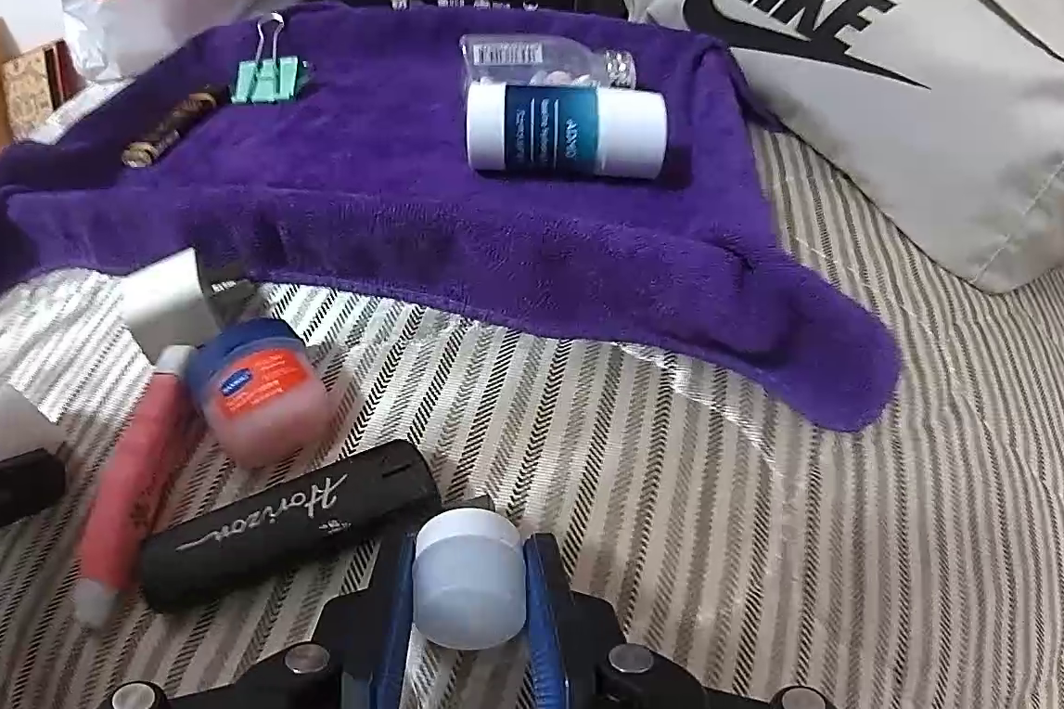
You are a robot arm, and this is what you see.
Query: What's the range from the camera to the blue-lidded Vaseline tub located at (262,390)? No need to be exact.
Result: Approximately 14 centimetres
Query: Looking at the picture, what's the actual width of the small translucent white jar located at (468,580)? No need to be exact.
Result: Approximately 2 centimetres
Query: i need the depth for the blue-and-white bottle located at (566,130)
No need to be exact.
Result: Approximately 19 centimetres
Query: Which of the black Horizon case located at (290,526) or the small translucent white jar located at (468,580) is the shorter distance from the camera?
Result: The small translucent white jar
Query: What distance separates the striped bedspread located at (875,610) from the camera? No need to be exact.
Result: Approximately 11 centimetres
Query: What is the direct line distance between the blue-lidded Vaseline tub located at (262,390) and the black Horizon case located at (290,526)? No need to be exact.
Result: Approximately 4 centimetres
